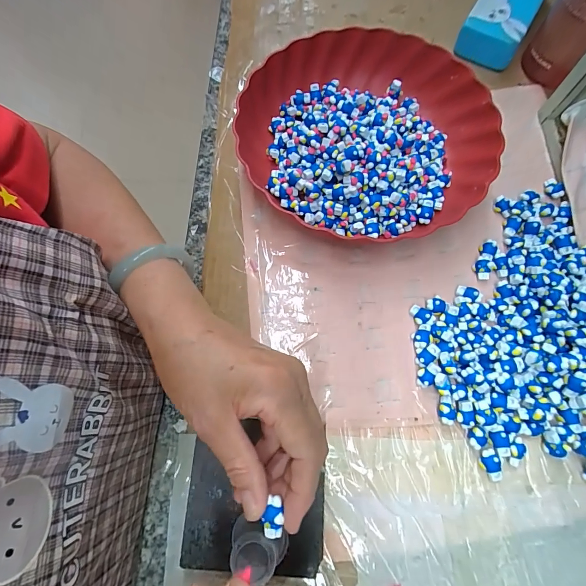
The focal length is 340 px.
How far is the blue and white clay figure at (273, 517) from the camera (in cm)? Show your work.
Endpoints: (272, 495), (272, 539)
True span ≈ 2.4 cm
Span in pixels = 539 − 495 = 44 px
Depth = focal length × true span / span in pixels = 340 × 2.4 / 44 = 18.5 cm
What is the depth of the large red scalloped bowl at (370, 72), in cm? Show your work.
Endpoints: (235, 133), (504, 135)
True span ≈ 27.4 cm
Span in pixels = √((504 − 235)² + (135 − 133)²) = 269 px
Depth = focal length × true span / span in pixels = 340 × 27.4 / 269 = 34.6 cm
